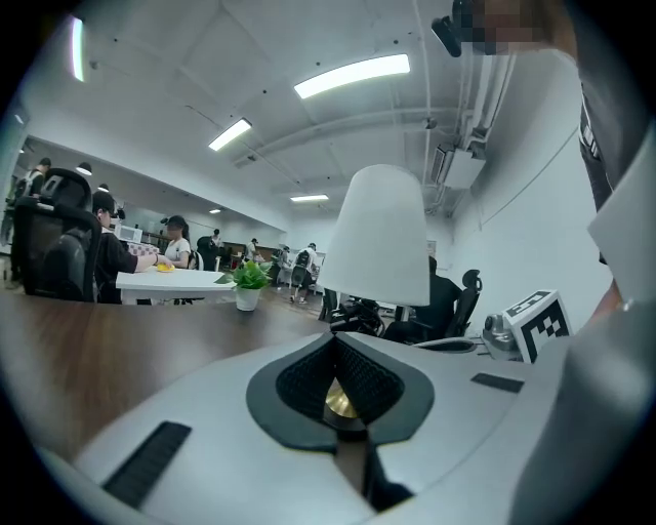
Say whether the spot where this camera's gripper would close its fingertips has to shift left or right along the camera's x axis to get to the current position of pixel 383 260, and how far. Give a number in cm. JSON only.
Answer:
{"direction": "right", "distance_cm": 5.1}

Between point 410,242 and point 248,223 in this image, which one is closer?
point 410,242

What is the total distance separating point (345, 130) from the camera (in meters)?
2.22

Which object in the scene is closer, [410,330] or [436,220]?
[410,330]

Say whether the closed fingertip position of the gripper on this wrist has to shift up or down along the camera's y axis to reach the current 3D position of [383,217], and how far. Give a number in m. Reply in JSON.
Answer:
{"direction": "up", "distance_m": 0.104}

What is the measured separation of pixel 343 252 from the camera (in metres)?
0.18

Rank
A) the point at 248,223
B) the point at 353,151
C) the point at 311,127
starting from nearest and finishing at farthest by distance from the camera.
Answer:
the point at 311,127 < the point at 353,151 < the point at 248,223

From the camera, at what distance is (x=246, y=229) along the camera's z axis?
18.252 ft

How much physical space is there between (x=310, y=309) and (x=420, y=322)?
8.038 feet

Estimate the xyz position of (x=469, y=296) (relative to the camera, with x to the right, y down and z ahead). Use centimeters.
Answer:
(128.6, 33.2, 112.0)

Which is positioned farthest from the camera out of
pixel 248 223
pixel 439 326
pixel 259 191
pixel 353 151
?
pixel 248 223

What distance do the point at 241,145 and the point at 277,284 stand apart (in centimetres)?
430.0

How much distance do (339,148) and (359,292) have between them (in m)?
3.52

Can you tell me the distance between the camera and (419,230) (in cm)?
17.6

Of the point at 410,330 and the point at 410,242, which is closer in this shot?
the point at 410,242

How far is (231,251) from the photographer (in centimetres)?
574.6

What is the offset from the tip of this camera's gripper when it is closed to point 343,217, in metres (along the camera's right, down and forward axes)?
(0.010, -0.111, 0.092)

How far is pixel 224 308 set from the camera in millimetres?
551

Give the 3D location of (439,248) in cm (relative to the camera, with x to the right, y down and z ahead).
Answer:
(305.0, -34.4, 380.8)

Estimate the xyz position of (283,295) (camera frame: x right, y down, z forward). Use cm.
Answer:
(-126.7, 94.7, 403.5)

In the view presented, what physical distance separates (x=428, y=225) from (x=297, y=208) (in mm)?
4474

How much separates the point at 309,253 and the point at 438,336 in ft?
9.40

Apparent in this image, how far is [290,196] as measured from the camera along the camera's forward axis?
4.66 m

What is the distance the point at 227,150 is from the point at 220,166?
43.9 cm

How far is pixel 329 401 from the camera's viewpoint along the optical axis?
0.20 metres

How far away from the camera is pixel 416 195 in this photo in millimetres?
184

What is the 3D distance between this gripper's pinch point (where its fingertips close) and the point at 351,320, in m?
0.12
